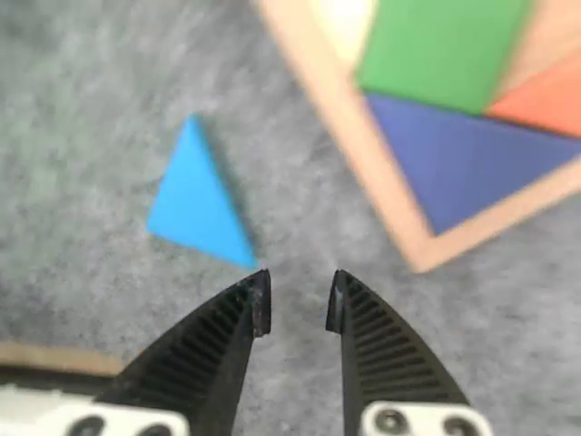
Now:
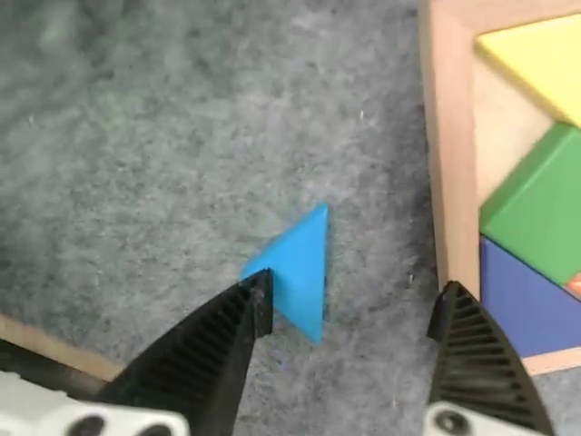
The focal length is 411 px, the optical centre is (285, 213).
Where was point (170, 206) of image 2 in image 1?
[55, 185]
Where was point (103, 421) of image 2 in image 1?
on the gripper
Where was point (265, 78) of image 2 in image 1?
[70, 24]
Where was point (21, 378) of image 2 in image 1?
[19, 389]
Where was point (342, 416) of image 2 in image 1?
[329, 337]
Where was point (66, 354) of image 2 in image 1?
[45, 355]
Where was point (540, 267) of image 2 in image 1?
[441, 99]
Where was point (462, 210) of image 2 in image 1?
[317, 71]
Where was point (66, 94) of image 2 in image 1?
out of view
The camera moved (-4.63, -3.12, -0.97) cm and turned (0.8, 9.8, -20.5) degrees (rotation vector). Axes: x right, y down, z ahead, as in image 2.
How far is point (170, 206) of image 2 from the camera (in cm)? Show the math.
In image 1: (55, 185)
Lens distortion: small
With the camera's turn undone = (55, 185) rotated by (-0.8, -9.8, 20.5) degrees = (-18, 86)
Shift in x = -18 - 170 = -188 px
Pixels from centre = -18 - 285 = -303 px
Depth = (focal length · move right - pixels from centre · move ahead) / shift = (411 · (-4.63) - (-303) · (-0.97)) / (-188) = (-1902.93 - 293.91) / (-188) = -2196.84 / (-188) = 11.7 cm
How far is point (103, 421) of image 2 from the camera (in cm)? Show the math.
In image 1: it moves with the camera, so can't triangulate
Depth by eye ≈ 7.0 cm
